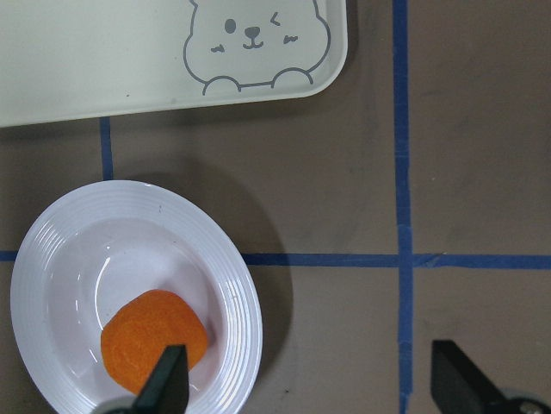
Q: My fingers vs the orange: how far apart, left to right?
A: Roughly 3.9 in left for the orange.
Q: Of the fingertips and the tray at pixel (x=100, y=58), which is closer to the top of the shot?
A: The tray at pixel (x=100, y=58) is nearer the top of the shot than the fingertips.
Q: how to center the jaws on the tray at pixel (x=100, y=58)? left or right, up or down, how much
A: I'd say 6.3 in left and 6.3 in up.
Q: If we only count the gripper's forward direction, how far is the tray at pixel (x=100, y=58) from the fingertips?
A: Roughly 7.5 in ahead of the tips.
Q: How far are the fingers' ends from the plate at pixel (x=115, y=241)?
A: Roughly 8.8 in.
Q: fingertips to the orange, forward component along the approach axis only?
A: About 4.9 in along the axis.
